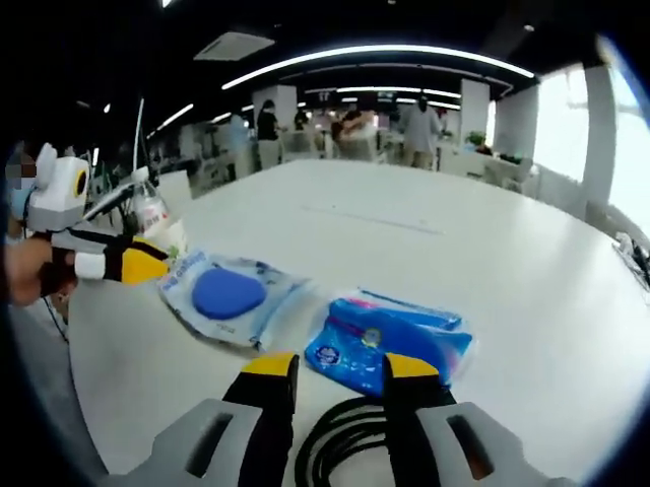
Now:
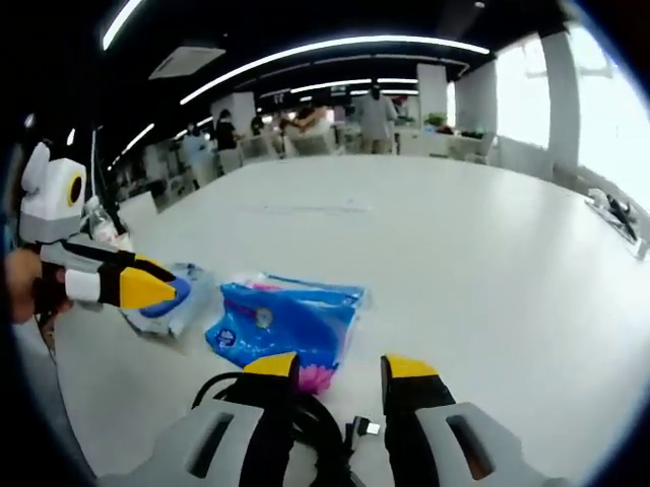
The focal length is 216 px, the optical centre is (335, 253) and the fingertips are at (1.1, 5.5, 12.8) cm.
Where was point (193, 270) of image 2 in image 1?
[266, 270]
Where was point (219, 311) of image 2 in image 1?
[319, 327]
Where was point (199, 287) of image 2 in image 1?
[280, 293]
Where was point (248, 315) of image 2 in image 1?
[354, 333]
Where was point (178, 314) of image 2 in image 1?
[265, 325]
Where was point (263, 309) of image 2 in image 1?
[372, 329]
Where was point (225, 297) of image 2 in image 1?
[331, 314]
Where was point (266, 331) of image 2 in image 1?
[375, 350]
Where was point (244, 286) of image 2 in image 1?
[350, 303]
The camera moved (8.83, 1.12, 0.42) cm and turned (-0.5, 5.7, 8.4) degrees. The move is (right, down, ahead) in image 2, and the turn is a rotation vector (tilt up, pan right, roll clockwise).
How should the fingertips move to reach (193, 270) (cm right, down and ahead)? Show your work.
Match in image 1: (266, 270)
Lens distortion: too large to triangulate
Depth ≈ 25.4 cm
Right of the camera ≈ -19.9 cm
Down from the camera ≈ 2.4 cm
Offset = (right, down, depth) - fingertips = (-19.9, 2.4, 25.4) - (1.1, 5.5, 12.8) = (-21.0, -3.1, 12.6) cm
Between the fingers? no
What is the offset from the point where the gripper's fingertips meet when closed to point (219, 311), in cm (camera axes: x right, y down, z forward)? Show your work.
Match in image 1: (319, 327)
Lens distortion: too large to triangulate
Depth ≈ 19.1 cm
Right of the camera ≈ -11.8 cm
Down from the camera ≈ 6.0 cm
Offset = (right, down, depth) - fingertips = (-11.8, 6.0, 19.1) - (1.1, 5.5, 12.8) = (-12.9, 0.5, 6.3) cm
Between the fingers? no
